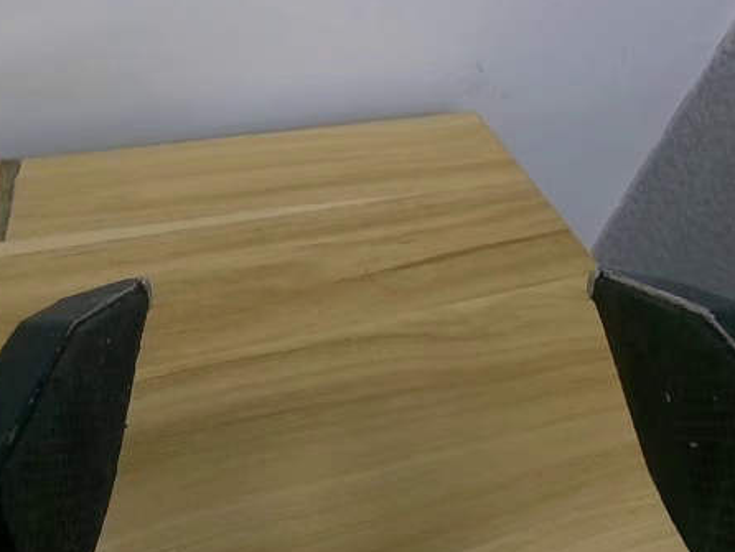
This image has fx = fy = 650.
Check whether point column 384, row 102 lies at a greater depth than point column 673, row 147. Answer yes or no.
No.
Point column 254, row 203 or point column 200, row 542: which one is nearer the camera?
Point column 200, row 542.
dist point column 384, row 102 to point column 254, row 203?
105 millimeters.
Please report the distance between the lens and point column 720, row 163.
452 millimeters.
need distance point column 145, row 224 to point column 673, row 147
391 millimeters.
